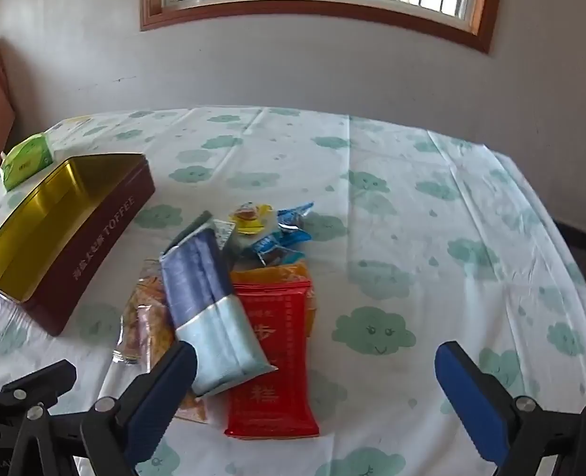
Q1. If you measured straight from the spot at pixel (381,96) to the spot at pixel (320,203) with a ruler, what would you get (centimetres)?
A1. I get 97.8 cm.

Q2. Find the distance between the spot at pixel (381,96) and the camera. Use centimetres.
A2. Close to 106.8 cm.

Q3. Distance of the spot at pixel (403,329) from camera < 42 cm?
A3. Yep.

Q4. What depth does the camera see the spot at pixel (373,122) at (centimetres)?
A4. Depth: 54.2 cm.

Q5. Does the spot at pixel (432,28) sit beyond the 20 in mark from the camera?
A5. Yep.

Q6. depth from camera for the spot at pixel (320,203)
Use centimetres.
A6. Its depth is about 33.2 cm.

